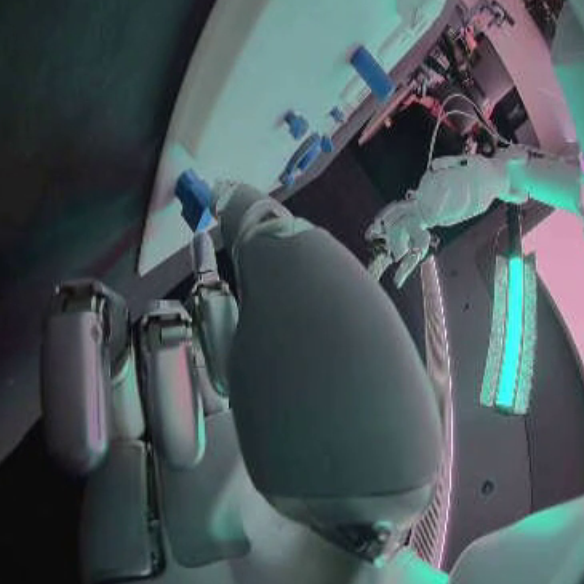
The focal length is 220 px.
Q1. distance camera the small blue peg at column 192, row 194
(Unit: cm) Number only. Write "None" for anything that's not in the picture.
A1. 10.6

